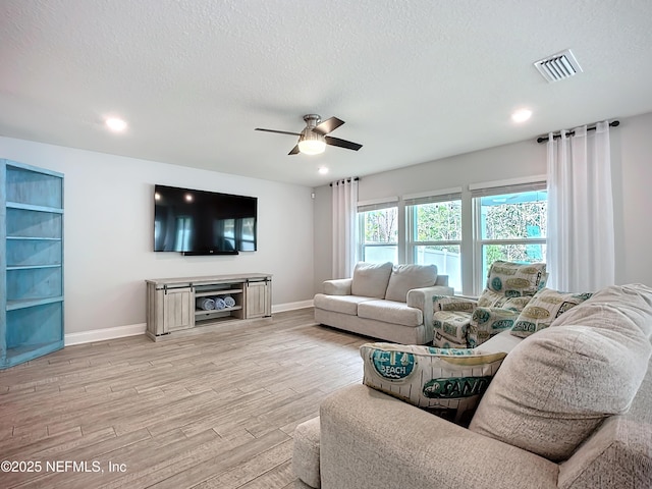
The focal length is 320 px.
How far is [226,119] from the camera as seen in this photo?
3.12 m

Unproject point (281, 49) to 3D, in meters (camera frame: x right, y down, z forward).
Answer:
(-0.29, -1.26, 2.04)

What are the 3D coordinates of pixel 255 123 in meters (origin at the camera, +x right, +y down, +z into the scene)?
(-0.72, -1.23, 3.22)

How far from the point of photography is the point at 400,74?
7.64 ft

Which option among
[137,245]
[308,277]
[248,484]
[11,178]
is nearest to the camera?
[248,484]

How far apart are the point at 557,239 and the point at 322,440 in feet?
11.9

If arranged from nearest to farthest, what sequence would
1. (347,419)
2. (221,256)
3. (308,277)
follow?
(347,419) < (221,256) < (308,277)

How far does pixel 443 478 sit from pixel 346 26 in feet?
6.98

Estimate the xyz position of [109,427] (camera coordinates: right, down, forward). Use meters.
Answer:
(-1.44, 1.21, 2.10)

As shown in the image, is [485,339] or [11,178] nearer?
[485,339]

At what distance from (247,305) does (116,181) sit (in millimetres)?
2497

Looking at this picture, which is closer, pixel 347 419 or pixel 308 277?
pixel 347 419

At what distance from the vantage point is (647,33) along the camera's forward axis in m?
1.89

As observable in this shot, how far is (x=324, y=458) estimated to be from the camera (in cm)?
104

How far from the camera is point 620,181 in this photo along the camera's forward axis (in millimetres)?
3201

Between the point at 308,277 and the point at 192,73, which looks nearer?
the point at 192,73

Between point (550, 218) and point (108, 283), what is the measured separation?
5535mm

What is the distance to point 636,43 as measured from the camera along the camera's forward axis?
6.50 feet

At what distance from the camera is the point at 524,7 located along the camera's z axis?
1696 millimetres

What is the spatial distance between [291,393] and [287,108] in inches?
97.4

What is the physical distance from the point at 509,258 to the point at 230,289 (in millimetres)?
4001

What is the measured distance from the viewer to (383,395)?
1038 mm

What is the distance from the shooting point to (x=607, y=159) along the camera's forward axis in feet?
10.5
